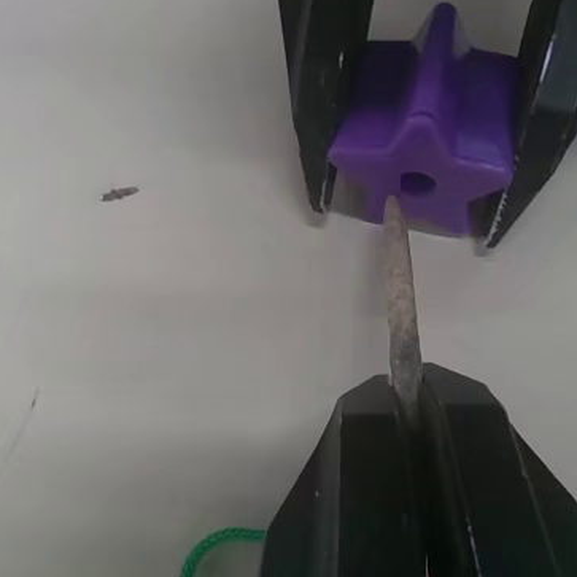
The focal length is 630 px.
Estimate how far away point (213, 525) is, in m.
0.099
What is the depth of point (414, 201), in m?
0.118
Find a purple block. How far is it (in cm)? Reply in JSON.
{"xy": [425, 132], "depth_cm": 10.3}
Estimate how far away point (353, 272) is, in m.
0.121
